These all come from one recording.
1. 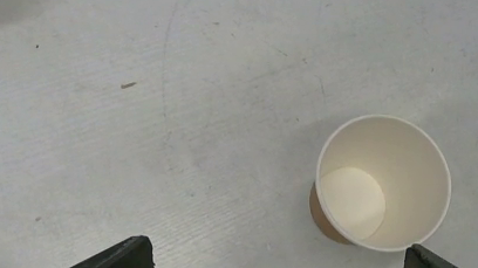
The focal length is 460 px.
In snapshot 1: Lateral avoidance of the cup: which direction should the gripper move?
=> left
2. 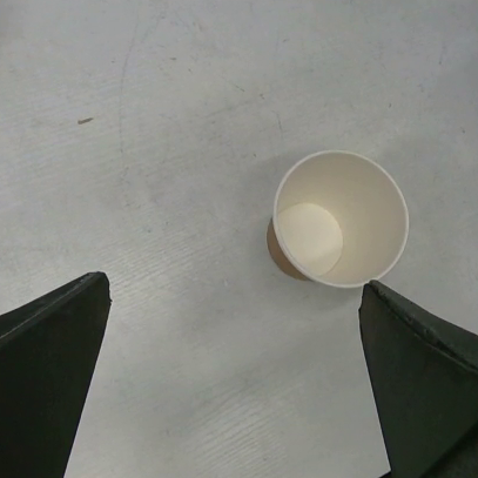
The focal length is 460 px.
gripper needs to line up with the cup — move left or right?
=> right
